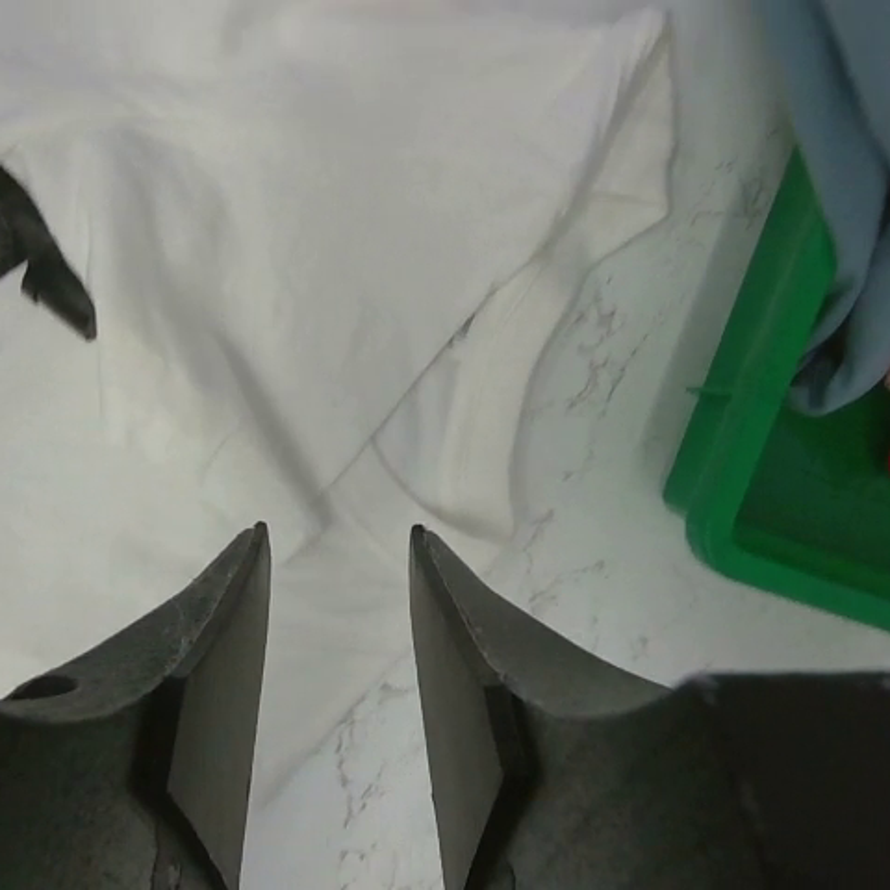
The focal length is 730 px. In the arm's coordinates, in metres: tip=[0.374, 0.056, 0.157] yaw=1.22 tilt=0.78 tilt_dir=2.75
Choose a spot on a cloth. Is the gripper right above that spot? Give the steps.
Cloth: pixel (859, 60)
Going straight down, the gripper lands at: (325, 467)
Offset right in the picture ~ 0.158 m
Offset up in the picture ~ 0.129 m
Picture right, in the arm's axes = (cos(yaw), sin(yaw)) = (cos(1.22), sin(1.22)) = (0.344, 0.939)
Picture up, in the arm's axes = (-sin(yaw), cos(yaw)) = (-0.939, 0.344)
Move = offset right * picture right + offset up * picture up = 0.158 * (0.344, 0.939) + 0.129 * (-0.939, 0.344) = (-0.067, 0.193) m
Target = tip + move = (0.374, 0.056) + (-0.067, 0.193) = (0.307, 0.249) m
Distance to move = sqrt((-0.067)**2 + 0.193**2) = 0.204 m
Lined up (within 0.02 m)? 0.204 >= 0.02, so no
